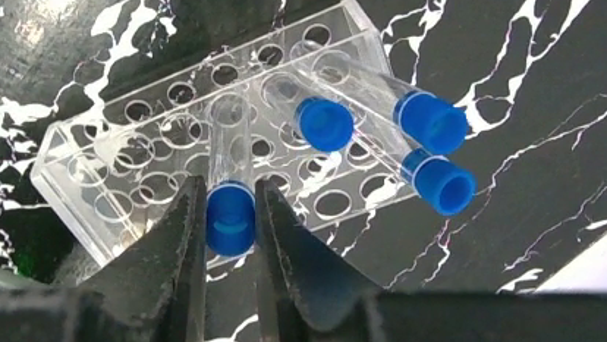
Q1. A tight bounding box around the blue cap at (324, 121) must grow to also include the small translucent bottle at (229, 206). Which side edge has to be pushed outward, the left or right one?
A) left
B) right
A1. A

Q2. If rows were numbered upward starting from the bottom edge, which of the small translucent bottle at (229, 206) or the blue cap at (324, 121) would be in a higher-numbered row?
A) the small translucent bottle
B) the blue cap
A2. B

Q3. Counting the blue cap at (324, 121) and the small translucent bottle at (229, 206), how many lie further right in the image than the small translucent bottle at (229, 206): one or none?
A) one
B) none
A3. A

